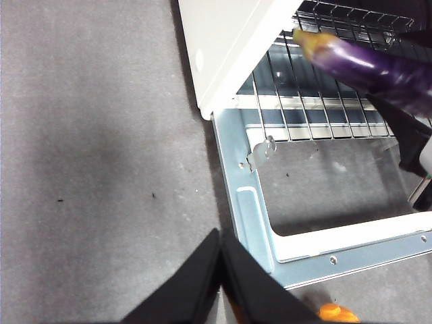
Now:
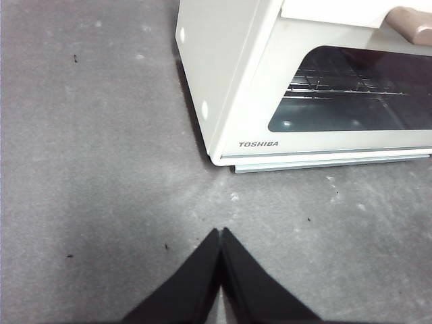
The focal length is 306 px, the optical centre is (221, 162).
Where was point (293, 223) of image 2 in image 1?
[273, 177]
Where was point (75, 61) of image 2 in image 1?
out of view
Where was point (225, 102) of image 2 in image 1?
[223, 62]
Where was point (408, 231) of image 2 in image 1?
[373, 190]
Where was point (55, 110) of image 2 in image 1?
[34, 38]
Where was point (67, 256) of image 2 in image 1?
[57, 201]
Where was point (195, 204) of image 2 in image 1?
[182, 154]
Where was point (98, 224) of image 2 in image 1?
[86, 170]
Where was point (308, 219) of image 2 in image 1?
[287, 175]
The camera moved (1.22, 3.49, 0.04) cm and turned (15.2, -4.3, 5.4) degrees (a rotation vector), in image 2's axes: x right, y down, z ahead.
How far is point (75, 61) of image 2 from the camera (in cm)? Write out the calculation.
Same point in image 1: out of view, so can't triangulate
Depth ≈ 38.0 cm
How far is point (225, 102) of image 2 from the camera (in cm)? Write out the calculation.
Same point in image 1: (223, 62)
Lens distortion: small
With the camera's turn undone = (223, 62) rotated by (-15.2, 4.3, -5.4) degrees = (240, 145)
Disparity in y = 145 - 102 = 43 px
Pixels from centre = 145 - 162 = -17 px
Depth = (focal length * move down - pixels from centre * move ahead) / disparity = (306 * 3.49 - (-17) * 0.04) / 43 = (1067.94 - (-0.68)) / 43 = 1068.62 / 43 = 24.9 cm
